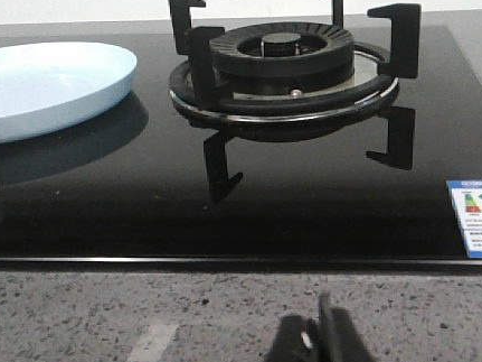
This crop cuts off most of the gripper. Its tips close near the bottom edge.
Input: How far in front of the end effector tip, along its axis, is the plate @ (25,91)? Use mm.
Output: 336mm ahead.
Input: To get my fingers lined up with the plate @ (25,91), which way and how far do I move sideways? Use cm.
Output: Roughly 22.4cm to the left.
